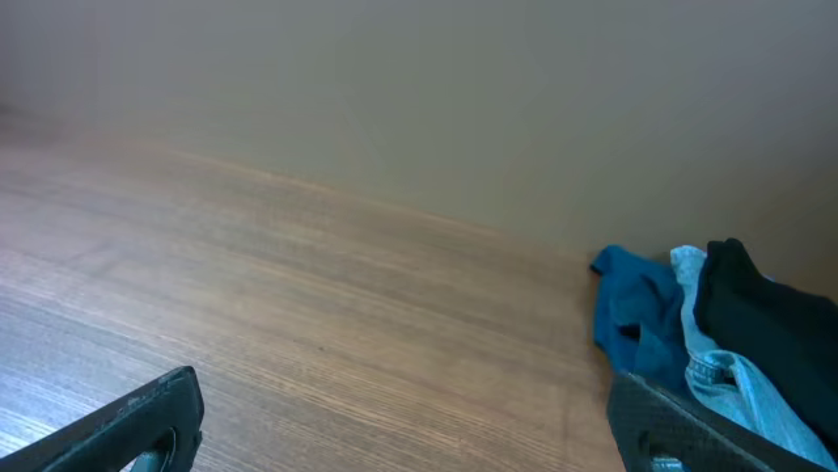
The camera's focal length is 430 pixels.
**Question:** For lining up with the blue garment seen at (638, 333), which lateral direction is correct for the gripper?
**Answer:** Right

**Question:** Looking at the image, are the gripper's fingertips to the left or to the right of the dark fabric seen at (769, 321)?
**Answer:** Left

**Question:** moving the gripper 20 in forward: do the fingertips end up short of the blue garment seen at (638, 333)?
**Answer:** No

